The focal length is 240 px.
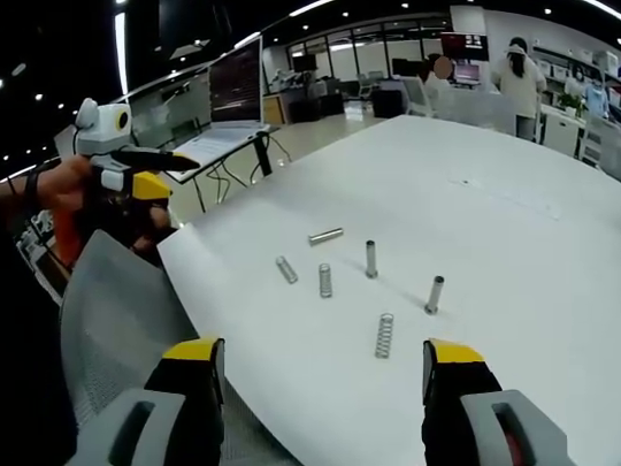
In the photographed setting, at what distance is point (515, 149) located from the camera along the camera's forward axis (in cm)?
59.7

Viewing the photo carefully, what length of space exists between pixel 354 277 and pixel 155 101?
667.2 centimetres

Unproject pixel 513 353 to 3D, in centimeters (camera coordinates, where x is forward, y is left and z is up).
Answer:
(17.8, -22.9, -13.7)

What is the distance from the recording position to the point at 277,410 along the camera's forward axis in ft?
0.666

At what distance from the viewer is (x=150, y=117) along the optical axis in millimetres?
4627

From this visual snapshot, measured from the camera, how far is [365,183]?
0.542 metres

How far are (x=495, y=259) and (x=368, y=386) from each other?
26.2cm

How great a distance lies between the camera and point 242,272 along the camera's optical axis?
0.387 m

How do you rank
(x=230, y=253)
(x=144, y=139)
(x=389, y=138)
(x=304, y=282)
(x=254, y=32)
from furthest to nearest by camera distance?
(x=144, y=139), (x=254, y=32), (x=389, y=138), (x=230, y=253), (x=304, y=282)

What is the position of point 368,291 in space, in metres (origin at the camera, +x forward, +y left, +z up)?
(0.307, -0.076, -0.077)

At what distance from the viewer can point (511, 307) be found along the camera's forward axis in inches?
8.78

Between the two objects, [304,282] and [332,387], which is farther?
[304,282]

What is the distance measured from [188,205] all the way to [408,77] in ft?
9.136

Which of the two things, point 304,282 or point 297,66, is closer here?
point 304,282

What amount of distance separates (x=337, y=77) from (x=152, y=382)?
20.309ft

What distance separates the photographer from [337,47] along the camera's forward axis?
184.96 inches

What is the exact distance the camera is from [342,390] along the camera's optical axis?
0.211 meters

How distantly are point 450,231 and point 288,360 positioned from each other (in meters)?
0.319

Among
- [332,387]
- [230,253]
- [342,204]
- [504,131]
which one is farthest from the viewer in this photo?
[504,131]

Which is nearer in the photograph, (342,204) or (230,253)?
(230,253)

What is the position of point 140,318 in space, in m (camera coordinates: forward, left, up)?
(0.289, 0.260, -0.128)

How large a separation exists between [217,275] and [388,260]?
27.8 centimetres

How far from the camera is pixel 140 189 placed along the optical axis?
21.3cm
